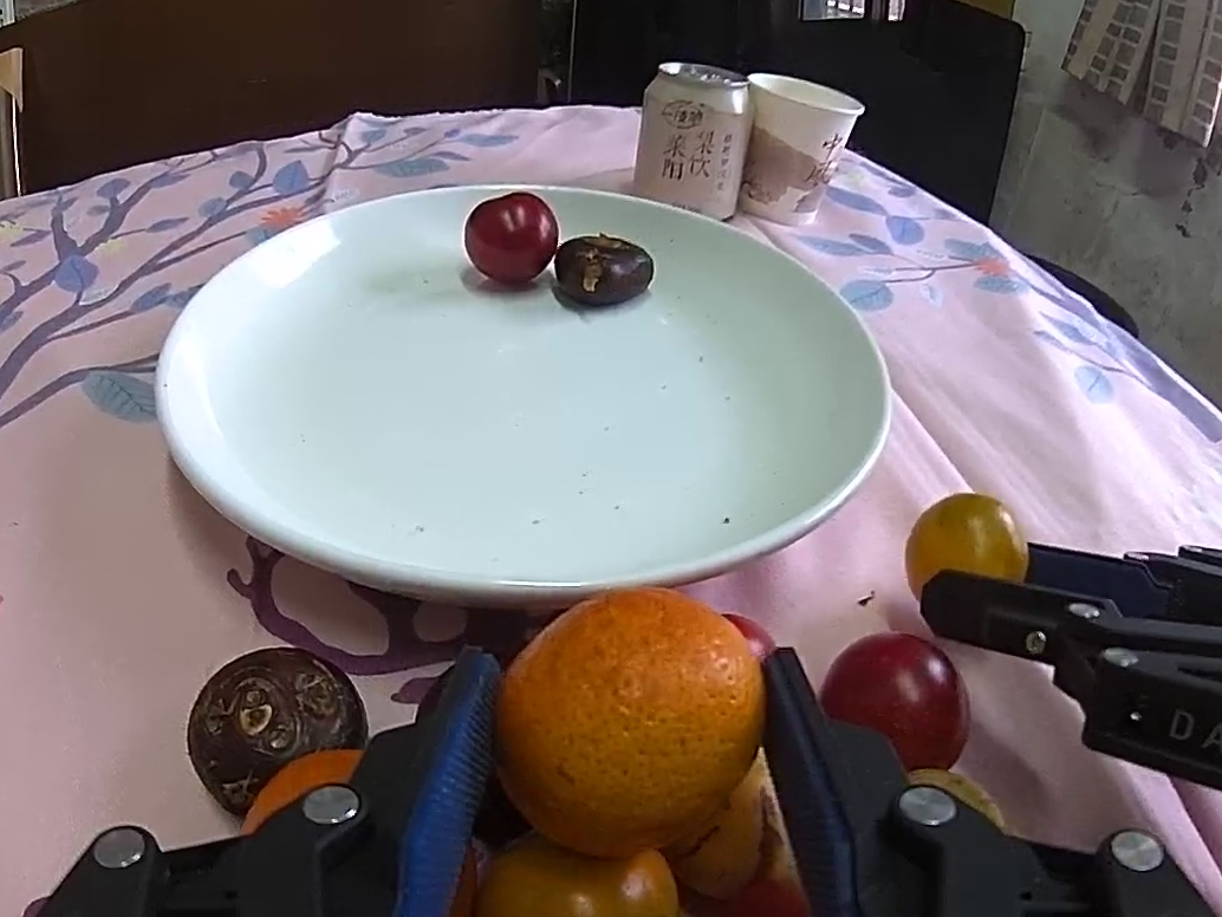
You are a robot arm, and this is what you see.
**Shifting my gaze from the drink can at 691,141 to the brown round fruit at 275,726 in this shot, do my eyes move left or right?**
left

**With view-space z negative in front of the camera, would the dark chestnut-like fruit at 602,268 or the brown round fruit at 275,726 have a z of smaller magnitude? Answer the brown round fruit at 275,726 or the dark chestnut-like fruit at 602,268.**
the brown round fruit

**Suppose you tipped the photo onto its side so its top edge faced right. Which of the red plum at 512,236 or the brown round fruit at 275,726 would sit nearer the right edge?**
the red plum

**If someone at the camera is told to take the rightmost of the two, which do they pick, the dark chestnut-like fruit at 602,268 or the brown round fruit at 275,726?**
the dark chestnut-like fruit

